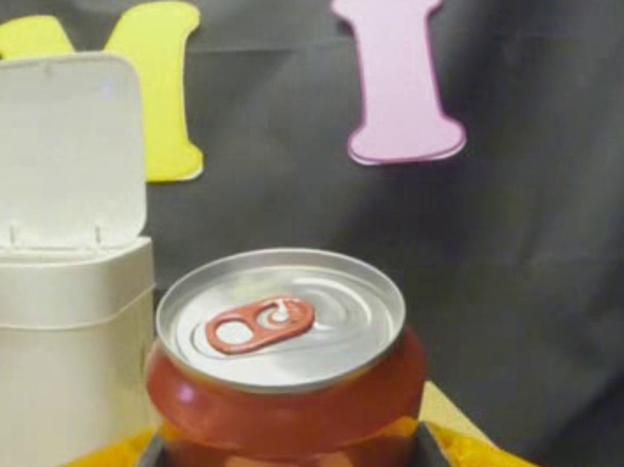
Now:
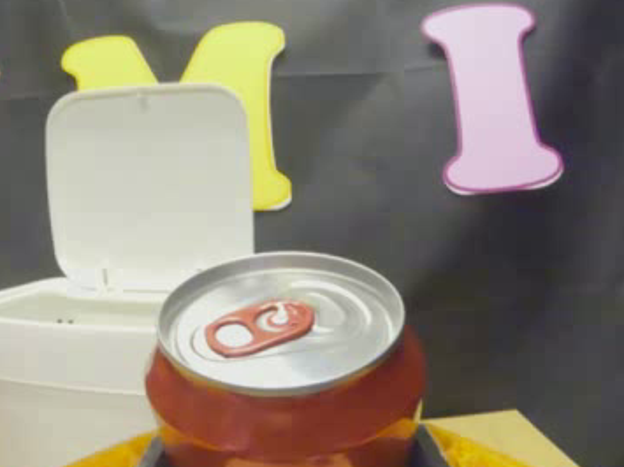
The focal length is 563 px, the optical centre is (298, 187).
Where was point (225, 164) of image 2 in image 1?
[125, 132]
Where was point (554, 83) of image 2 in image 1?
[462, 59]
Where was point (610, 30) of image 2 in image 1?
[520, 9]
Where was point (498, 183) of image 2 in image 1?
[401, 154]
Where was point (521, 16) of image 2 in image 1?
out of view
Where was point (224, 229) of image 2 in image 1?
[122, 193]
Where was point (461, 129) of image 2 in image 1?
[366, 102]
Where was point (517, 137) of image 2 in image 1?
[421, 110]
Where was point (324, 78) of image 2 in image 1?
[235, 54]
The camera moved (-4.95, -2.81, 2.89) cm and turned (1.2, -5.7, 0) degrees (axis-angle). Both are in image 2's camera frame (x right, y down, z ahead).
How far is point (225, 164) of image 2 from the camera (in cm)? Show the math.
Match in image 1: (125, 132)
Lens distortion: too large to triangulate
Depth by eye ≈ 48.9 cm
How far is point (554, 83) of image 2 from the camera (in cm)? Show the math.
Match in image 1: (462, 59)
Lens distortion: too large to triangulate
Depth by eye ≈ 71.6 cm
